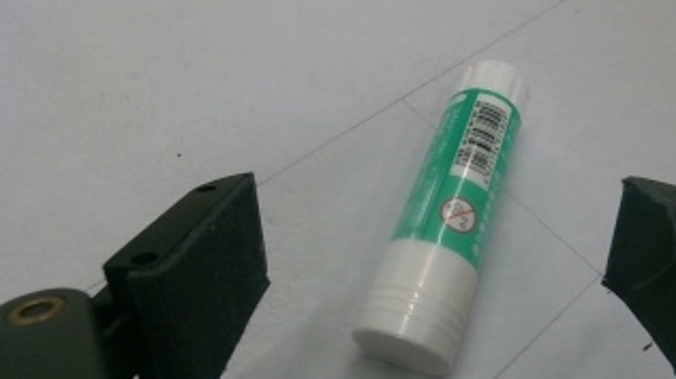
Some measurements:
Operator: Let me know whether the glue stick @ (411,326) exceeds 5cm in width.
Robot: No.
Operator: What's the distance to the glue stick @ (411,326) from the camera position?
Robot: Somewhere near 10.7cm.
